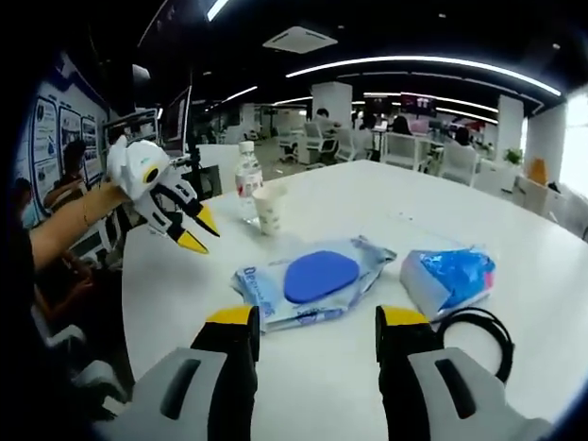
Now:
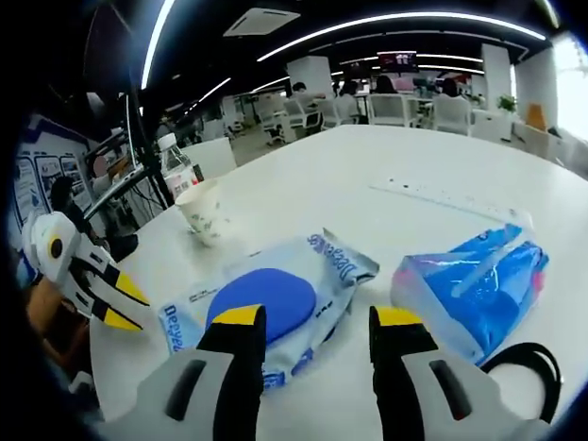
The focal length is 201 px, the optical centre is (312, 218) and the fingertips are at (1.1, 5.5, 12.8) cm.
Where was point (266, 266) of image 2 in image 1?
[326, 249]
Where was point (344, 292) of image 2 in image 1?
[377, 266]
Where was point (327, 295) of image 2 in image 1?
[366, 268]
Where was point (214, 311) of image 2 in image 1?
[290, 273]
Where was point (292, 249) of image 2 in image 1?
[341, 243]
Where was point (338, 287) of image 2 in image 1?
[373, 263]
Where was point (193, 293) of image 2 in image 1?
[270, 261]
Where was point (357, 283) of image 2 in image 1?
[385, 262]
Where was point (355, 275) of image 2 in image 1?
[384, 257]
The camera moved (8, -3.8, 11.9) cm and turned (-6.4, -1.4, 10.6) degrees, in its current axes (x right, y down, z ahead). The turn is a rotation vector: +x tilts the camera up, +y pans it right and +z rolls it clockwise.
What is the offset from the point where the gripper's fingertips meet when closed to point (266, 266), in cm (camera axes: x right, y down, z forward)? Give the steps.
Match in image 1: (326, 249)
Lens distortion: small
With the camera's turn undone = (326, 249) rotated by (6.4, 1.4, -10.6) degrees = (334, 223)
Parallax in x = 334 - 266 = 68 px
Pixels from centre = 334 - 312 = 22 px
Depth = (focal length * move right - pixels from centre * move ahead) / parallax = (201 * 8 - 22 * 11.9) / 68 = (1608 - 261.8) / 68 = 1346.2 / 68 = 19.8 cm
Right of the camera ≈ -4.7 cm
Down from the camera ≈ 5.0 cm
Offset = (right, down, depth) - fingertips = (-4.7, 5.0, 19.8) - (1.1, 5.5, 12.8) = (-5.8, -0.5, 7.0) cm
Between the fingers? no
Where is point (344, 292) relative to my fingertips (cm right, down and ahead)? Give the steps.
Match in image 1: (377, 266)
Lens distortion: small
With the camera's turn undone = (377, 266) rotated by (6.4, 1.4, -10.6) degrees = (387, 230)
Parallax in y = 230 - 292 = -62 px
Pixels from centre = 230 - 218 = 12 px
Depth = (focal length * move down - pixels from centre * move ahead) / parallax = (201 * (-3.8) - 12 * 11.9) / (-62) = (-763.8 - 142.8) / (-62) = -906.6 / (-62) = 14.6 cm
Right of the camera ≈ 2.5 cm
Down from the camera ≈ 5.7 cm
Offset = (right, down, depth) - fingertips = (2.5, 5.7, 14.6) - (1.1, 5.5, 12.8) = (1.4, 0.2, 1.8) cm
Between the fingers? no
